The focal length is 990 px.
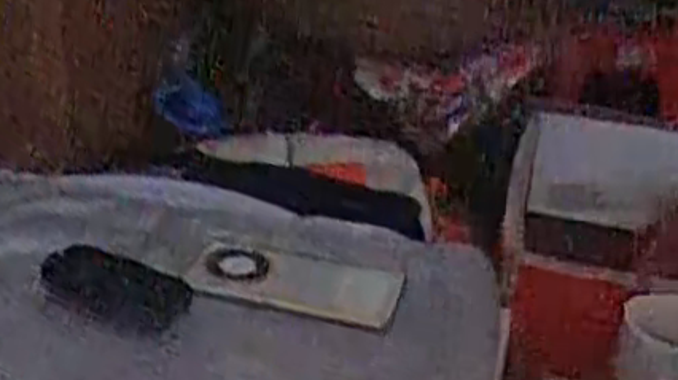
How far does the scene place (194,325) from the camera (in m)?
0.703

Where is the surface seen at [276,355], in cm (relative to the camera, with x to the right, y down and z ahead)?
(-4.4, 11.7, 69.6)

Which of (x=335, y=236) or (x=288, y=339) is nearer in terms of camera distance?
(x=288, y=339)

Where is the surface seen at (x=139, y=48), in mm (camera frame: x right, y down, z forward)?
(-152, -108, 754)

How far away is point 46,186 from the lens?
0.808m

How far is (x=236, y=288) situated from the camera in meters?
0.723

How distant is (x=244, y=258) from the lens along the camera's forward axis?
2.477 ft

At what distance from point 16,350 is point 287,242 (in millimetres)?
238

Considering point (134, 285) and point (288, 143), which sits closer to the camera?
point (134, 285)

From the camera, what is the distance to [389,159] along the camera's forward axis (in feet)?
3.417

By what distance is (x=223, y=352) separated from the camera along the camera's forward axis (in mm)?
690

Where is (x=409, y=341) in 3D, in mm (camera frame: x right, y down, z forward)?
(52, 110, 726)

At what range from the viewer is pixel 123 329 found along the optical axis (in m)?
0.686

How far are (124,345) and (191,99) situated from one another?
219 millimetres

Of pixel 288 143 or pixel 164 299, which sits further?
pixel 288 143

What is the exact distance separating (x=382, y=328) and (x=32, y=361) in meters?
0.247

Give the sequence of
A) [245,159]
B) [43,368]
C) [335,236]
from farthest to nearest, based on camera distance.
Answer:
[245,159] > [335,236] > [43,368]

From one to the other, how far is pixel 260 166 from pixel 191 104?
17.2cm

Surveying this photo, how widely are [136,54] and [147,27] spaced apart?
4.1 cm

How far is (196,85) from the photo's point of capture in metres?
0.771

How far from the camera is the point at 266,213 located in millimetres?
849

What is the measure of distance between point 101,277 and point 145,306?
0.040 metres

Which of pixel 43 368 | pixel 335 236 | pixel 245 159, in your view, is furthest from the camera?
pixel 245 159
